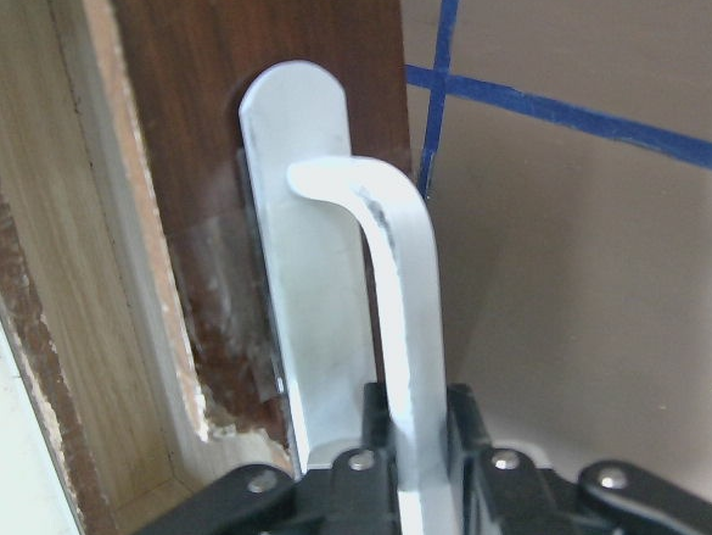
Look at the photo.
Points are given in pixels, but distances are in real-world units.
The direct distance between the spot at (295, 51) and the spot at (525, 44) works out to 15.7 cm.
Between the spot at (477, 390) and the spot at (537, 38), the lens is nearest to the spot at (537, 38).
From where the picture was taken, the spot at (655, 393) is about 25.8 cm away.
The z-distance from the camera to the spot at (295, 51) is 12.9 cm.
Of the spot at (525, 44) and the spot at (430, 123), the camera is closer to the spot at (525, 44).
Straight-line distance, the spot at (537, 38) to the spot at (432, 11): 5.8 cm.
